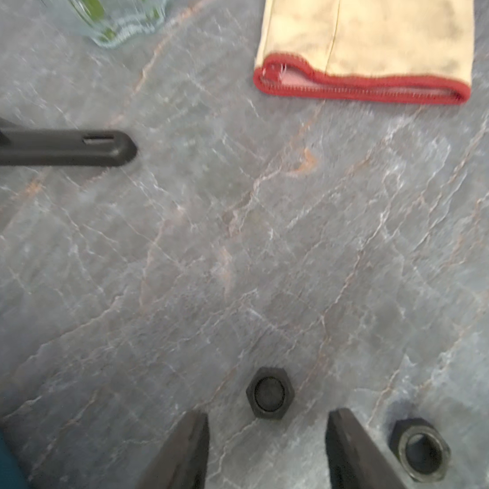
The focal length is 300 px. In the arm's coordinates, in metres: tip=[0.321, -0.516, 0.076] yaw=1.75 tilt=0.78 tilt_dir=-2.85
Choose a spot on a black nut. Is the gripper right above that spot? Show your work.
Black nut: at (272, 389)
Going straight down, the gripper lands at: (273, 398)
Gap right in the picture ≈ 0.000 m
Gap up in the picture ≈ 0.004 m
Picture right, in the arm's axes = (cos(yaw), sin(yaw)) = (cos(1.75), sin(1.75)) = (-0.178, 0.984)
Picture up, in the arm's axes = (-sin(yaw), cos(yaw)) = (-0.984, -0.178)
Move = gap right * picture right + gap up * picture up = 0.000 * (-0.178, 0.984) + 0.004 * (-0.984, -0.178) = (-0.004, -0.001) m
Target = tip + move = (0.321, -0.516) + (-0.004, -0.001) = (0.317, -0.517) m
Distance to move = sqrt((-0.004)^2 + (-0.001)^2) = 0.004 m
Lined up (within 0.02 m)? 0.004 < 0.02, so yes
